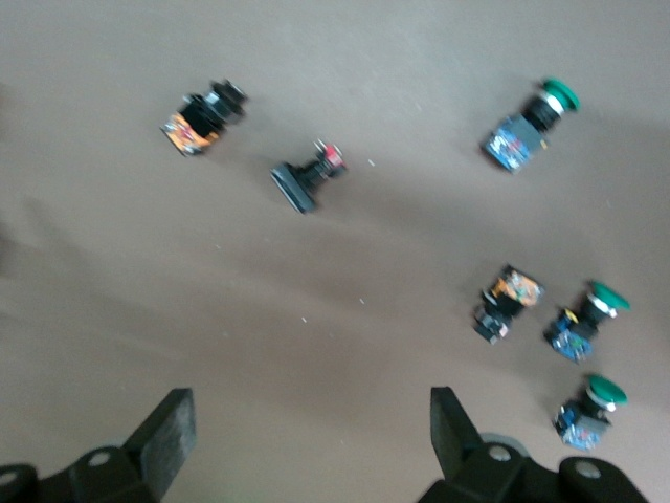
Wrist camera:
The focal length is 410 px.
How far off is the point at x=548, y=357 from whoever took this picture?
It's roughly 437 mm from the lens.
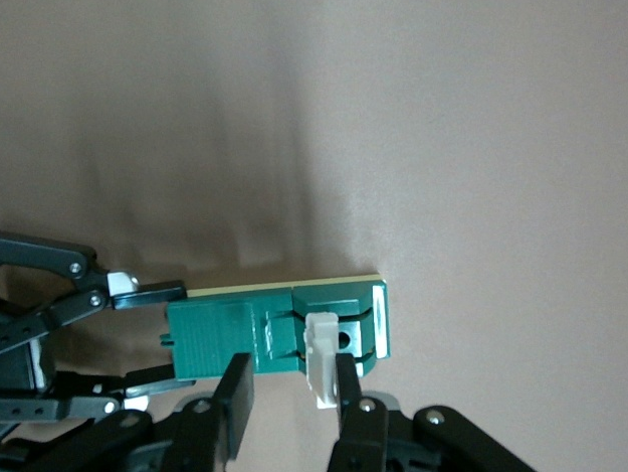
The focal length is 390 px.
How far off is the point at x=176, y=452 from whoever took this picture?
It's roughly 89 mm from the lens.
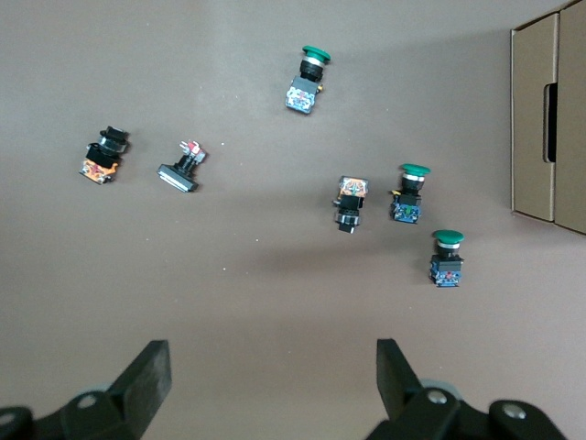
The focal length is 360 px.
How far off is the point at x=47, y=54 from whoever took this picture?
It's roughly 468 mm from the lens.
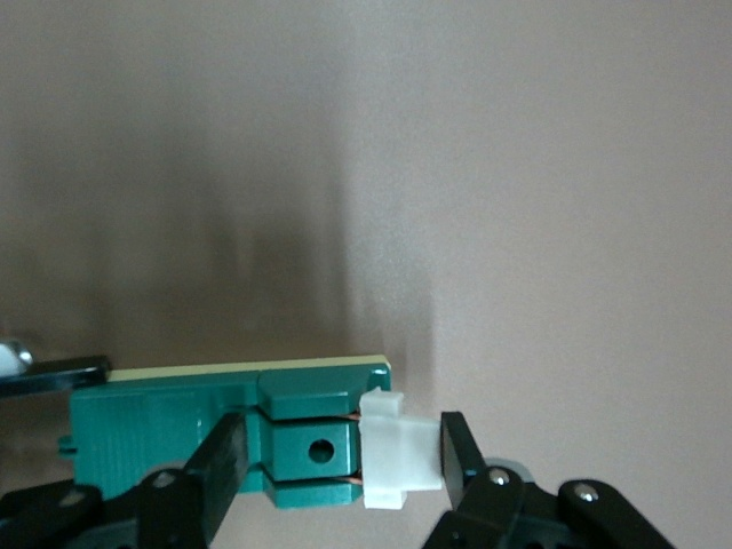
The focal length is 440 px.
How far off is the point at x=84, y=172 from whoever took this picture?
It's roughly 179 mm from the lens.
